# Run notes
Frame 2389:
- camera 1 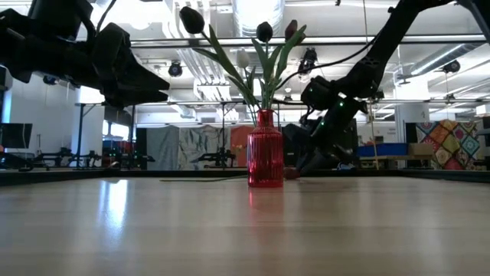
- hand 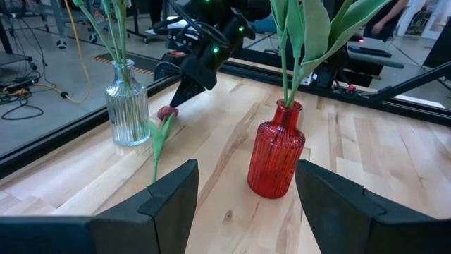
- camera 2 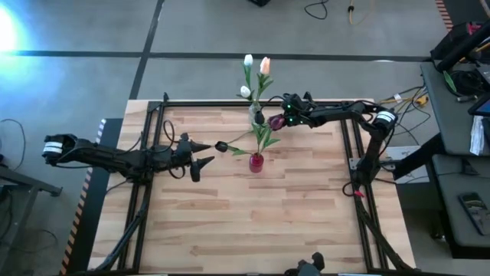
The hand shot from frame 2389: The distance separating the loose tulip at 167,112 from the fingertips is 353 mm.
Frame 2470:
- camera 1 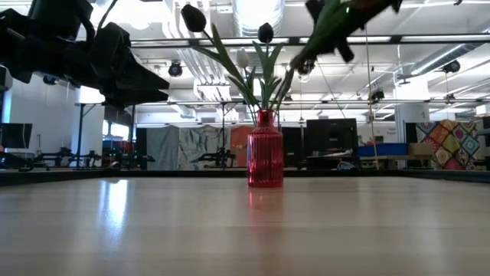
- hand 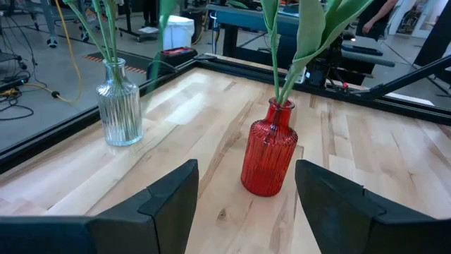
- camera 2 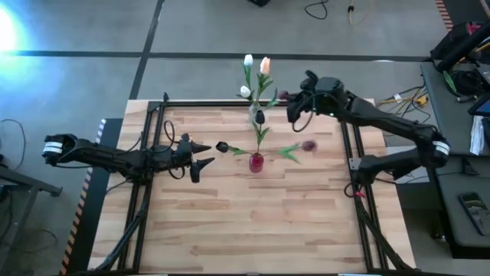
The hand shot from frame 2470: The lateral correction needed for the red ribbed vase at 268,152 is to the right.
